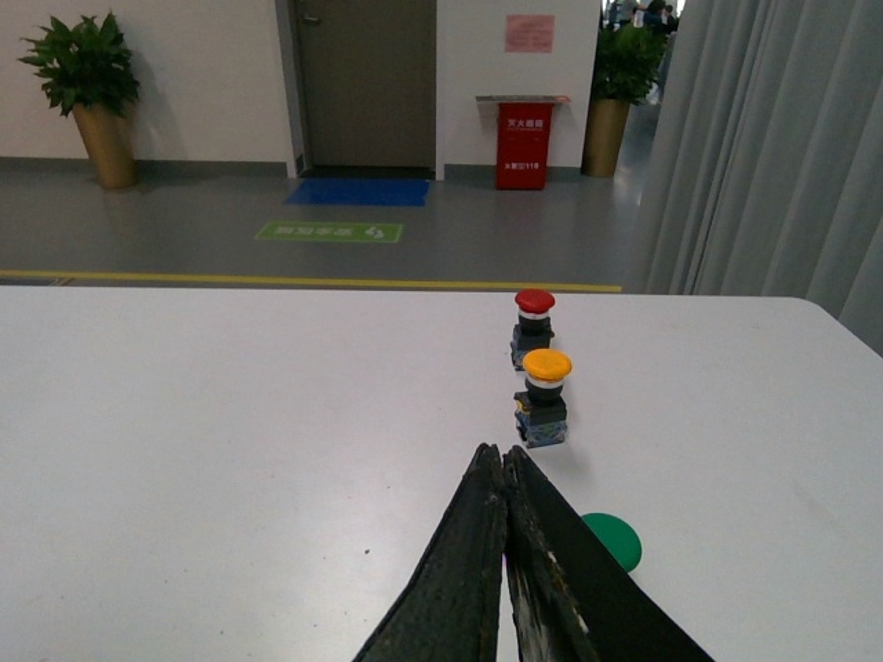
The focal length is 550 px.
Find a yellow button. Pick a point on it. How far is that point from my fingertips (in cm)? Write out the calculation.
Where the fingertips would meet: at (486, 461), depth ≈ 10.0 cm
Yellow button: at (544, 364), depth ≈ 41.4 cm
Ahead = object depth - fingertip depth = 41.4 - 10.0 = 31.4 cm
Right of the fingertips ≈ 6.8 cm
Down from the fingertips ≈ -0.2 cm
Straight-line distance = sqrt(ahead^2 + right^2 + down^2) = sqrt(31.4^2 + 6.8^2 + (-0.2)^2) = 32.1 cm
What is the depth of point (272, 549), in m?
0.360
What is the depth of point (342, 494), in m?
0.402
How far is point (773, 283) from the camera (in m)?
1.139
